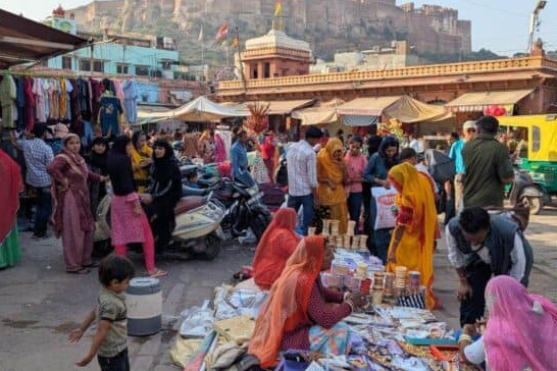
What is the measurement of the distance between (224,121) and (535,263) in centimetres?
2475

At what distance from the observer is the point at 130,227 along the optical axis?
20.4ft

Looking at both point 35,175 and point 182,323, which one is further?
point 35,175

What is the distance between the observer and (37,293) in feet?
19.0

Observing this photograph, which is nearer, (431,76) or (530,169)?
(530,169)

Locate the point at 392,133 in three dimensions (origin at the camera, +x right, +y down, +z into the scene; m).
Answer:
(3.95, -1.83, 19.82)

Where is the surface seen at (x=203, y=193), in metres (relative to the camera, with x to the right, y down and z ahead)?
(-0.99, 0.10, 7.51)

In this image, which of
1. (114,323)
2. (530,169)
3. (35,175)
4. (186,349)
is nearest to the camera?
(114,323)

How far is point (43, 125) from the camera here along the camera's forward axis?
950 centimetres

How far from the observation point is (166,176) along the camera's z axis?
679cm

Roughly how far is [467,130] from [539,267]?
213cm

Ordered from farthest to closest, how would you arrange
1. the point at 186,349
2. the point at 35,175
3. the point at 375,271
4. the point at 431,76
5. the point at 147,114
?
the point at 431,76 > the point at 147,114 > the point at 35,175 > the point at 375,271 > the point at 186,349

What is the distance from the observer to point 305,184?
707 cm

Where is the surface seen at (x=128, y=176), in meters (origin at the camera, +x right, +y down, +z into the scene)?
(-1.62, -0.09, 6.11)

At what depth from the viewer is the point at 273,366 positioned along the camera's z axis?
3.43m

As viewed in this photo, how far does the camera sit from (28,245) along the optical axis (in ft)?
25.4

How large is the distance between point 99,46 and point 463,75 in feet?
97.0

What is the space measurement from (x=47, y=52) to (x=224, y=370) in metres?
9.44

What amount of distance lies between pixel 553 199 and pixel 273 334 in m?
12.1

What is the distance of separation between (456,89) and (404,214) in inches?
820

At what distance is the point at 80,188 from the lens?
6585mm

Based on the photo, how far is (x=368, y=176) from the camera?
720 centimetres

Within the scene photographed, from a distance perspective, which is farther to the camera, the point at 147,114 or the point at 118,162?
the point at 147,114
